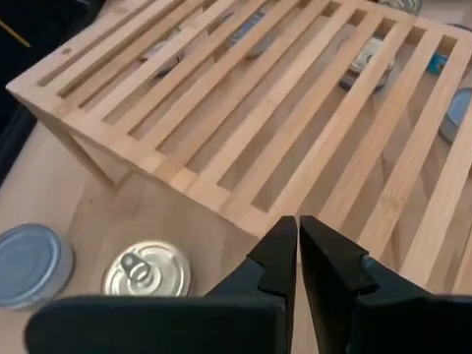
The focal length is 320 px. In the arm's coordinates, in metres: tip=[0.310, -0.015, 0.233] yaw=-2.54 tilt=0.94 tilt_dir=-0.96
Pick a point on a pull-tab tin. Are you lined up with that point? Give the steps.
Pull-tab tin: at (146, 272)
Spot straight below the gripper: (289, 293)
Offset right in the picture ≈ -0.133 m
Offset up in the picture ≈ 0.052 m
Picture right, in the arm's axes = (cos(yaw), sin(yaw)) = (cos(-2.54), sin(-2.54)) = (-0.824, -0.566)
Picture up, in the arm's axes = (-sin(yaw), cos(yaw)) = (0.566, -0.824)
Move = offset right × picture right + offset up × picture up = -0.133 × (-0.824, -0.566) + 0.052 × (0.566, -0.824) = (0.139, 0.032) m
Goal = tip + move = (0.310, -0.015) + (0.139, 0.032) = (0.449, 0.017) m
Length of the move = √(0.139² + 0.032²) = 0.143 m
Lined up (within 0.02 m)? 0.143 ≥ 0.02, so no
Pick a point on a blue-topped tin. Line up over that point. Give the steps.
Blue-topped tin: at (19, 265)
Spot straight below the gripper: (289, 293)
Offset right in the picture ≈ -0.288 m
Offset up in the picture ≈ 0.069 m
Picture right, in the arm's axes = (cos(yaw), sin(yaw)) = (cos(-2.54), sin(-2.54)) = (-0.824, -0.566)
Picture up, in the arm's axes = (-sin(yaw), cos(yaw)) = (0.566, -0.824)
Move = offset right × picture right + offset up × picture up = -0.288 × (-0.824, -0.566) + 0.069 × (0.566, -0.824) = (0.276, 0.106) m
Goal = tip + move = (0.310, -0.015) + (0.276, 0.106) = (0.586, 0.091) m
Length of the move = √(0.276² + 0.106²) = 0.296 m
Lined up before the move (within 0.02 m)? 0.296 ≥ 0.02, so no
